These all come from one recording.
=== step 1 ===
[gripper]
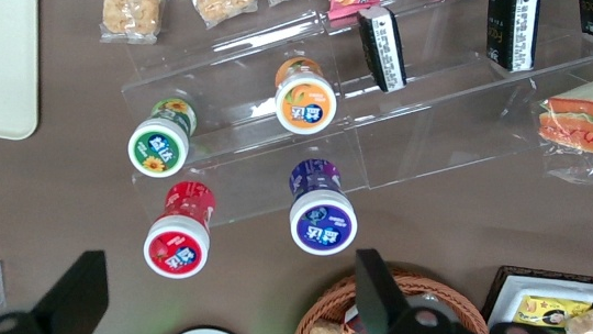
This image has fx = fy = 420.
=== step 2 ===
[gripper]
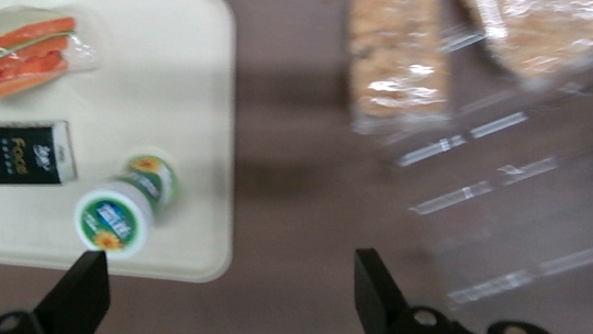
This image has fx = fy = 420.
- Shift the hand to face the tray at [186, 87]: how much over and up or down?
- Slide 5.6 cm left and 4.4 cm up.
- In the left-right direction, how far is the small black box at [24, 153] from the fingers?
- My estimate is 19.4 cm left.
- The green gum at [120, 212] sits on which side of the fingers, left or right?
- Left!
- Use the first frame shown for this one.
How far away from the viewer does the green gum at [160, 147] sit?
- Approximately 39.3 cm.
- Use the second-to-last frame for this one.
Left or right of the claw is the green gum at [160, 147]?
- Left!
